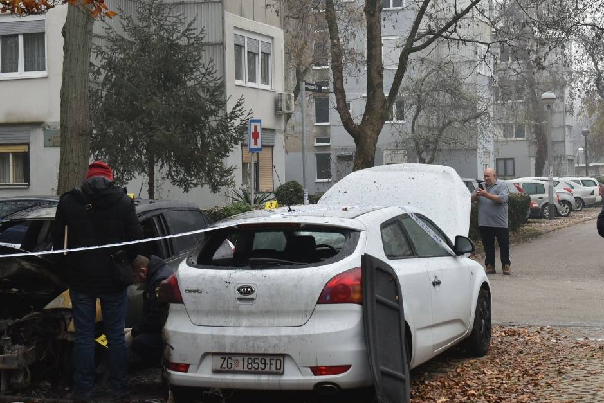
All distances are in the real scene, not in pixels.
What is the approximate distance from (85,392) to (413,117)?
4637 centimetres

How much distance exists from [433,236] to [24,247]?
373cm

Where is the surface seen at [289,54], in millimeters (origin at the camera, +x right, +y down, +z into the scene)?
(-635, -7690, 53921)

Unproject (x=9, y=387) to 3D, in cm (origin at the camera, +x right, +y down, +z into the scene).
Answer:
(-242, 154, 865)

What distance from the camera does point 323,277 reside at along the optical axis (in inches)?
298

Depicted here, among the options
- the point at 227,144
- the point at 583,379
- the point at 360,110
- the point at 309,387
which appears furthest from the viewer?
the point at 360,110

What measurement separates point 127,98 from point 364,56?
3156 cm

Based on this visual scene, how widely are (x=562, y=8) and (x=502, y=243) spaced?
8.22m

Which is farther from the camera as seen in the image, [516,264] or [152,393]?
[516,264]

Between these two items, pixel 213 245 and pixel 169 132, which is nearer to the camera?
pixel 213 245

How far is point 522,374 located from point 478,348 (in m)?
0.94

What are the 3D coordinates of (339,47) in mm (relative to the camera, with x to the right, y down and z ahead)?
(887, -3590, 24090)

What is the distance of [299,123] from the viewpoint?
6343 cm

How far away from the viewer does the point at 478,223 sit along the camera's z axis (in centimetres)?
1904

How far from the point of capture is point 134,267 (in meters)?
8.29

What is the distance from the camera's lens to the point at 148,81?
25.4 meters

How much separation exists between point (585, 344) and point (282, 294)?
16.1 feet

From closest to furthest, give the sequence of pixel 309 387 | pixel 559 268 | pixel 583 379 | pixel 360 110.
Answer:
pixel 309 387 → pixel 583 379 → pixel 559 268 → pixel 360 110

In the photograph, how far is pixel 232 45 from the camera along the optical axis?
111ft

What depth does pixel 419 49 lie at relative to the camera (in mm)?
24916

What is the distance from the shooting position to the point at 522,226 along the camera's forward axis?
3540 centimetres

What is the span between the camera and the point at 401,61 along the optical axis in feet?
83.9

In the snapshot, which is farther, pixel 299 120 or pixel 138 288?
pixel 299 120
